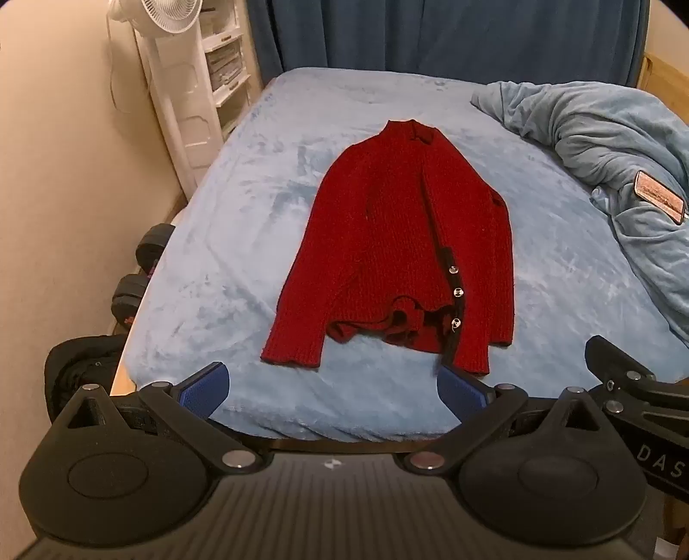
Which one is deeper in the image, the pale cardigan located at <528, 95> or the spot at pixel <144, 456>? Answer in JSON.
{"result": null}
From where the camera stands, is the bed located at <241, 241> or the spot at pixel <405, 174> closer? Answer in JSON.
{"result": "bed located at <241, 241>"}
